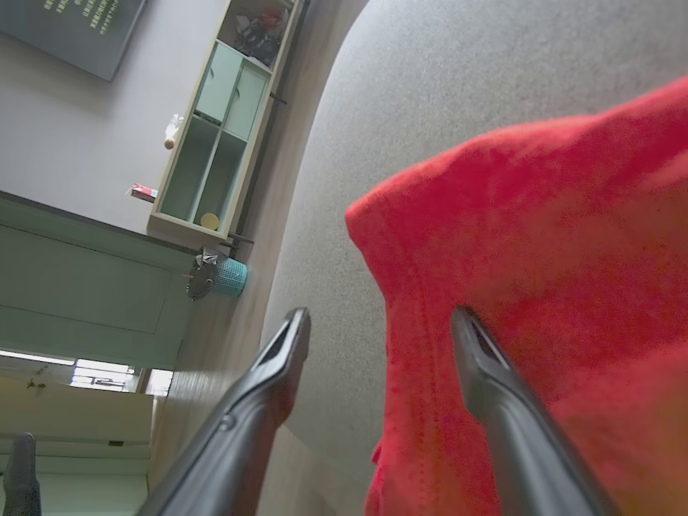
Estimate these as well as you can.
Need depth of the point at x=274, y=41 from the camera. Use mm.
around 2344mm

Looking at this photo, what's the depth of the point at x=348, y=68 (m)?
around 0.408m

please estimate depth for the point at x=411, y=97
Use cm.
around 24.5cm

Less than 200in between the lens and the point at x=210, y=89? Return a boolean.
true

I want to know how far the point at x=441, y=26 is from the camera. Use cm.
around 23.8cm

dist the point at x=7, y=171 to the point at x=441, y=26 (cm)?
around 278.9cm

